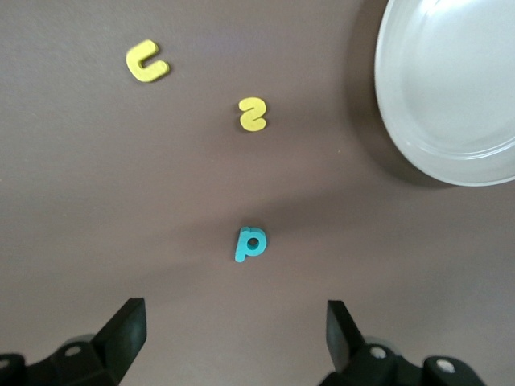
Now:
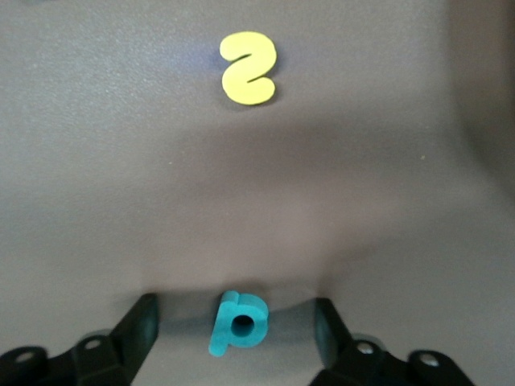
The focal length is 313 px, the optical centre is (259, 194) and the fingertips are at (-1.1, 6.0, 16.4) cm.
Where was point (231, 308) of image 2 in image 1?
[246, 234]
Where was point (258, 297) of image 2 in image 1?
[260, 229]
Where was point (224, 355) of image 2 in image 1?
[244, 261]
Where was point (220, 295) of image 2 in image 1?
[238, 230]
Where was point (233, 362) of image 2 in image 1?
[248, 266]
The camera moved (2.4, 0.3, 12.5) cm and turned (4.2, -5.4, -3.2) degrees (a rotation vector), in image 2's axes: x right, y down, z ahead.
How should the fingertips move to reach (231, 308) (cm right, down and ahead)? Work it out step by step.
Match in image 1: (246, 234)
Lens distortion: small
Without the rotation = (246, 234) rotated by (-4.2, 5.4, 3.2) degrees = (273, 258)
Parallax in y = 258 - 308 = -50 px
Pixels from centre = 258 - 194 = 64 px
Depth = (focal length × move down - pixels from centre × move ahead) / parallax = (313 × 0.3 - 64 × 12.5) / (-50) = (93.9 - 800) / (-50) = -706.1 / (-50) = 14.1 cm
Right of the camera = (x - centre x) × depth / focal length = (231 - 259) × 14.1 / 313 = -1.3 cm
Down from the camera = (y - centre y) × depth / focal length = (308 - 194) × 14.1 / 313 = 5.1 cm
Offset = (right, down, depth) - fingertips = (-1.3, 5.1, 14.1) - (-1.1, 6.0, 16.4) = (-0.2, -0.9, -2.3) cm
Between the fingers? maybe
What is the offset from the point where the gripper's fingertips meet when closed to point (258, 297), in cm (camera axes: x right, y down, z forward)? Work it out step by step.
Match in image 1: (260, 229)
Lens distortion: small
Without the rotation = (260, 229) rotated by (-4.2, 5.4, 3.2) degrees = (287, 254)
Parallax in y = 254 - 297 = -43 px
Pixels from centre = 254 - 194 = 60 px
Depth = (focal length × move down - pixels from centre × move ahead) / parallax = (313 × 0.3 - 60 × 12.5) / (-43) = (93.9 - 750) / (-43) = -656.1 / (-43) = 15.3 cm
Right of the camera = (x - centre x) × depth / focal length = (258 - 259) × 15.3 / 313 = 0.0 cm
Down from the camera = (y - centre y) × depth / focal length = (297 - 194) × 15.3 / 313 = 5.0 cm
Offset = (right, down, depth) - fingertips = (0.0, 5.0, 15.3) - (-1.1, 6.0, 16.4) = (1.1, -1.0, -1.1) cm
Between the fingers? yes
